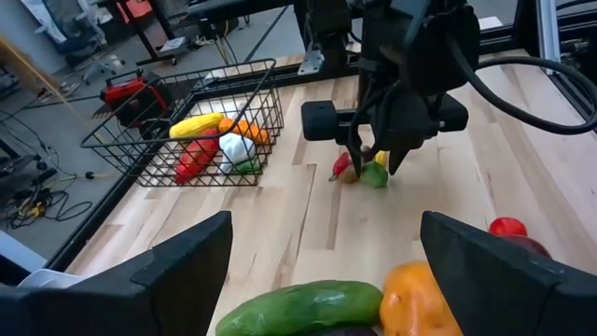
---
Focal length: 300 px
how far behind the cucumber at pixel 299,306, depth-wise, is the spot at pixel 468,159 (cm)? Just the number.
12.1
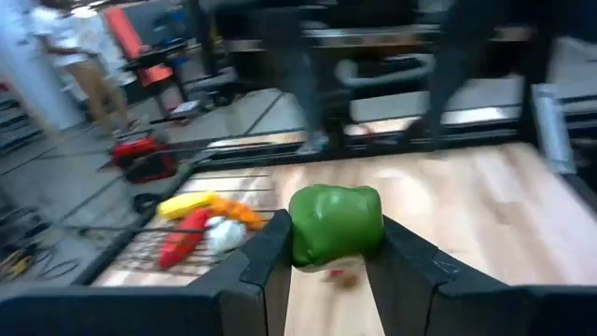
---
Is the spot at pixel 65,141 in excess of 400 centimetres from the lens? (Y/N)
Y
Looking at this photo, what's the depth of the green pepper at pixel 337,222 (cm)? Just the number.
8.4
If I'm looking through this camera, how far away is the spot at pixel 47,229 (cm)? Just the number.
255.0
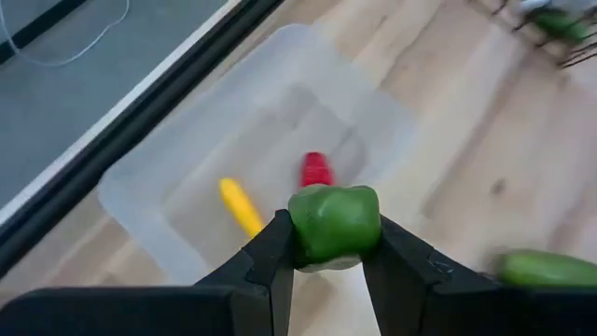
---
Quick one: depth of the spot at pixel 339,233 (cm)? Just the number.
8.4
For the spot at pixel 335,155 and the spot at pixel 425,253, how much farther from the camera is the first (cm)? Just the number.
19.9
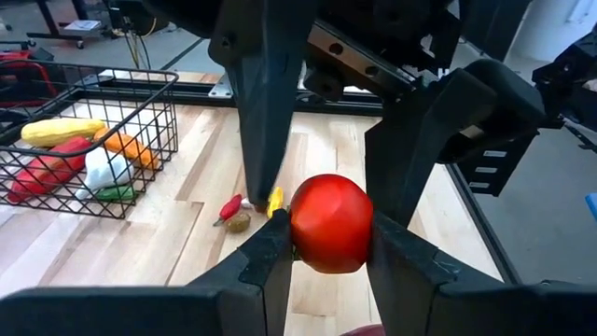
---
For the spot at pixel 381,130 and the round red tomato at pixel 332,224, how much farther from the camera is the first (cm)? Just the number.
6.0
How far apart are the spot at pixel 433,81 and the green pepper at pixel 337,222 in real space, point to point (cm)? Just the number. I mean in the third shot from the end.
10.8
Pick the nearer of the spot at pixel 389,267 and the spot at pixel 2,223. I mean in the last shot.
spot at pixel 389,267
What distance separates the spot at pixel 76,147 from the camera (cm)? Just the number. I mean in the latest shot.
44.3
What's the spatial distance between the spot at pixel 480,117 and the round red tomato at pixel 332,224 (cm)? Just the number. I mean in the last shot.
8.6
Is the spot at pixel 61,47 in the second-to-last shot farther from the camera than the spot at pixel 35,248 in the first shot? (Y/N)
N
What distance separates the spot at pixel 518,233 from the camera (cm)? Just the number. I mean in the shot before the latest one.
26.7
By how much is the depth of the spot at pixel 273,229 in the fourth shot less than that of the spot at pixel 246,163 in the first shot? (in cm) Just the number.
41.4
